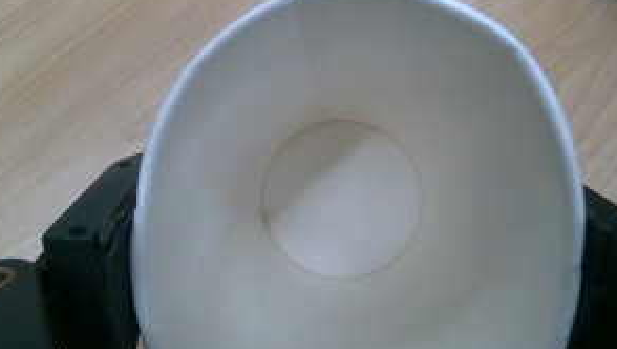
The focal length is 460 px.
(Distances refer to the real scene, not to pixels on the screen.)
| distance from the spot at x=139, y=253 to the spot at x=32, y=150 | 12.2 cm |
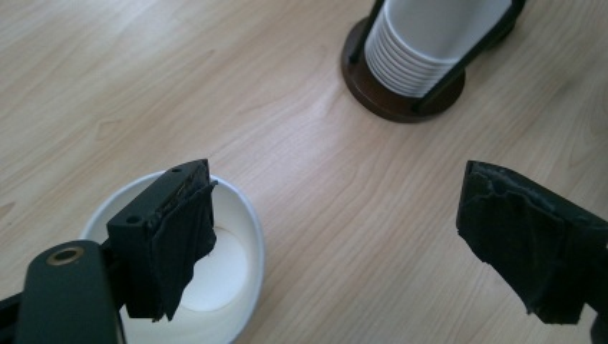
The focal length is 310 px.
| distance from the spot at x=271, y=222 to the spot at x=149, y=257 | 15.4 cm |
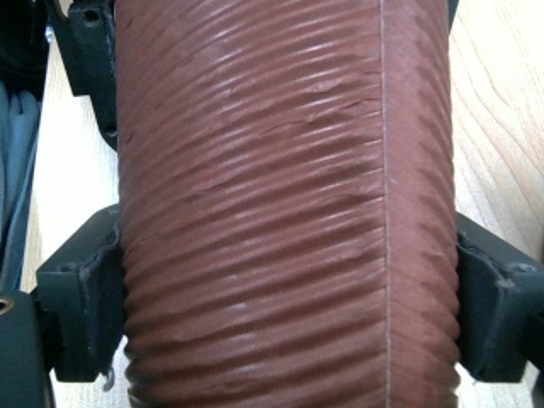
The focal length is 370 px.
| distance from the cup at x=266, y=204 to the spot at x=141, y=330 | 3.4 cm |
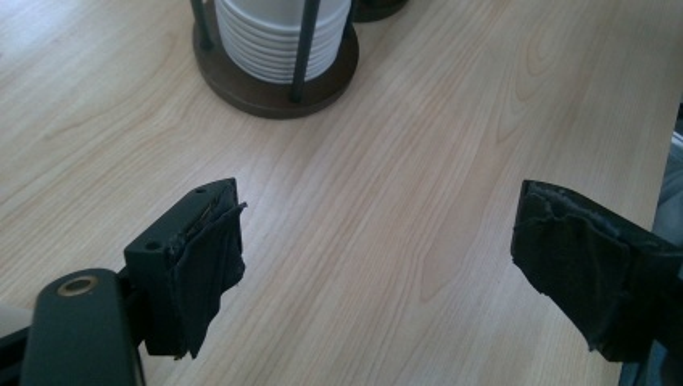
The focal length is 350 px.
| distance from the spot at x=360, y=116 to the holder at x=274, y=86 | 5.9 cm |
